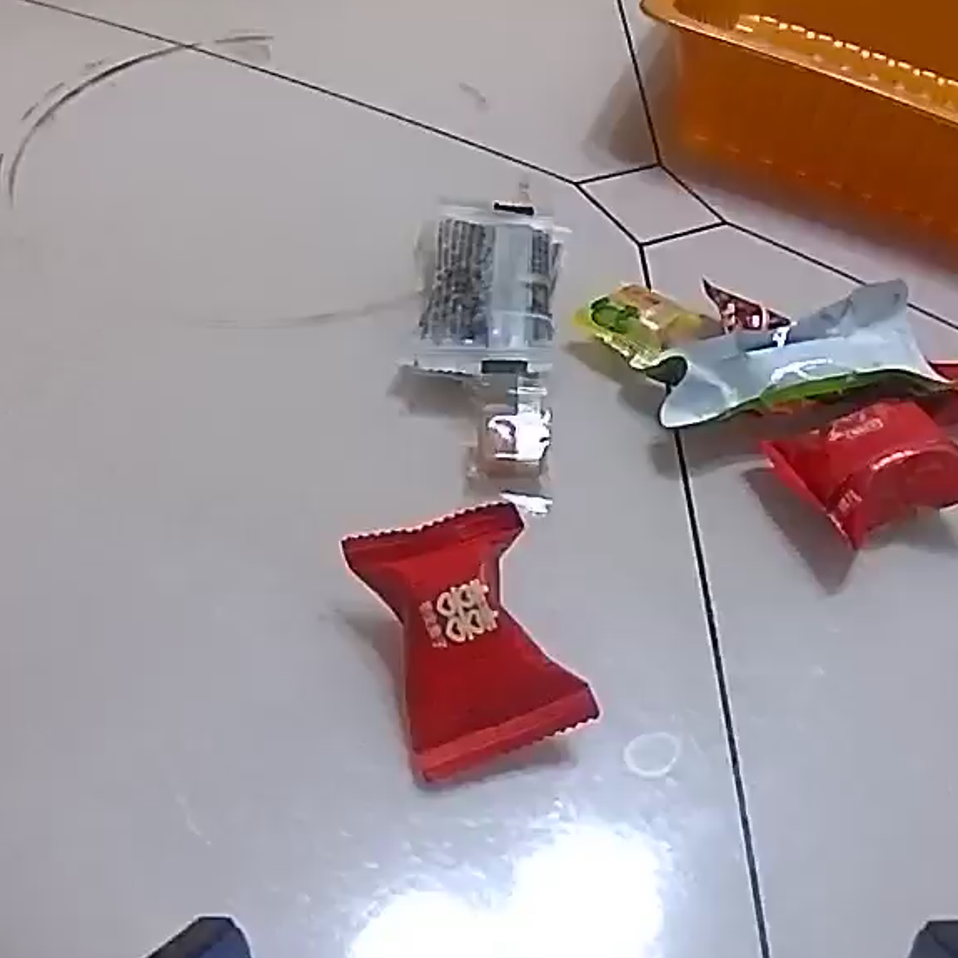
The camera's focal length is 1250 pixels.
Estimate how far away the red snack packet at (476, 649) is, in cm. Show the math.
Real size ≈ 6.4 cm
Edges: (435, 523), (510, 752)
Size in pixels = √((510 - 435)² + (752 - 523)²) = 241 px
Depth = focal length · real size / size in pixels = 1250 · 6.4 / 241 = 33.2 cm
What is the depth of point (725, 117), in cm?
50.3
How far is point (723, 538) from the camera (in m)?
0.389
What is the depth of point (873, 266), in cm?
49.1
